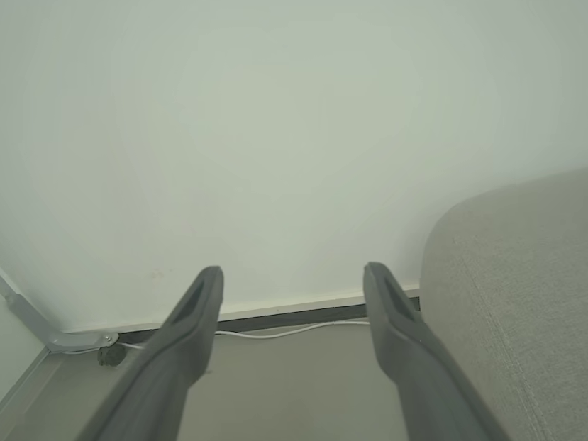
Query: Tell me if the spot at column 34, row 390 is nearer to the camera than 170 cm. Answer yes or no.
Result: Yes
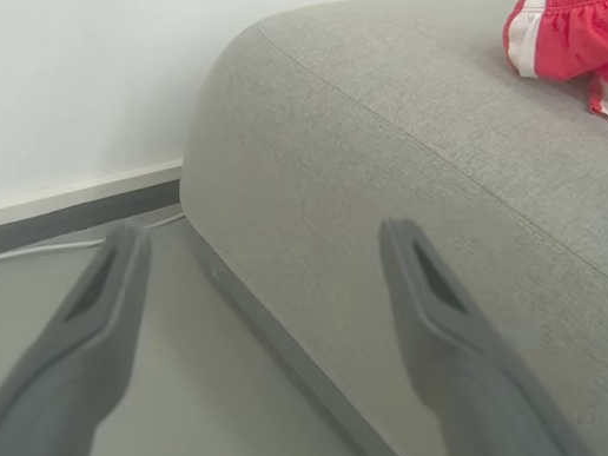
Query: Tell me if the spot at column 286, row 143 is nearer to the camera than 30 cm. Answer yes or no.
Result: No
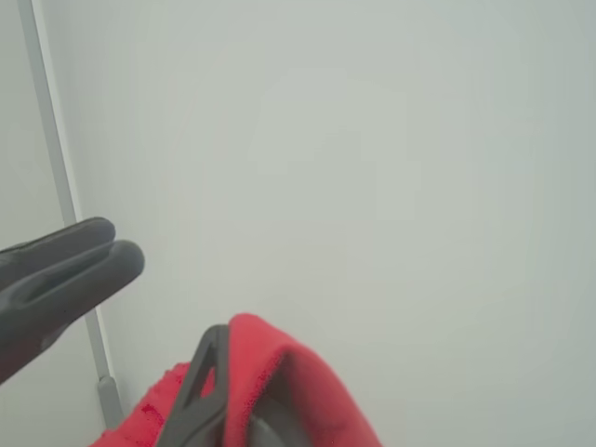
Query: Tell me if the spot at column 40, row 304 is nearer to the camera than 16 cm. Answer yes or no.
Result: Yes
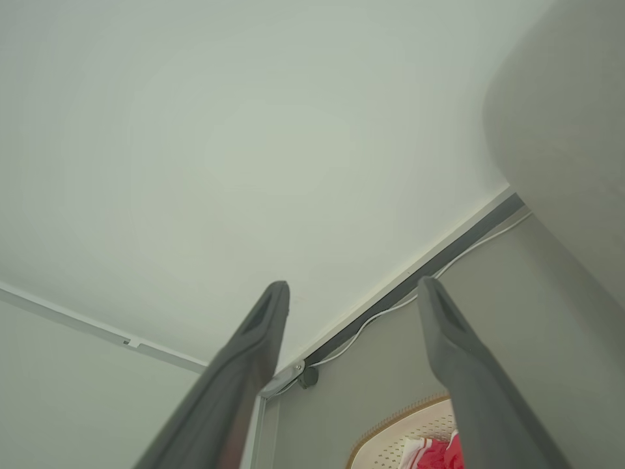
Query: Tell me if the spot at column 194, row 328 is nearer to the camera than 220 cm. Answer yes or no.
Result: Yes
